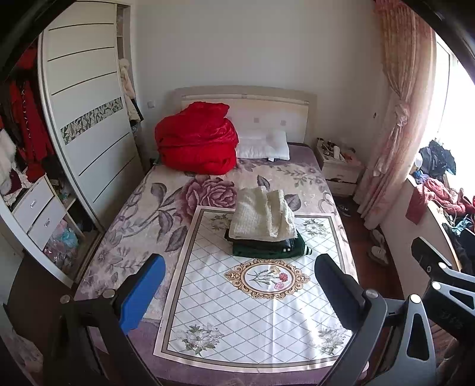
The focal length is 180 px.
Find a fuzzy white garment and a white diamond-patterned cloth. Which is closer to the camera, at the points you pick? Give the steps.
Fuzzy white garment: pixel (263, 216), depth ≈ 77.3 cm
White diamond-patterned cloth: pixel (220, 323), depth ≈ 57.9 cm
Compare the depths: 57.9 < 77.3
Closer: white diamond-patterned cloth
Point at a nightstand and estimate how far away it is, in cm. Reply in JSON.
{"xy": [342, 175], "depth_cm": 163.4}
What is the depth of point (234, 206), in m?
1.085
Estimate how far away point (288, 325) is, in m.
0.561
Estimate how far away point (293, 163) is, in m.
1.468
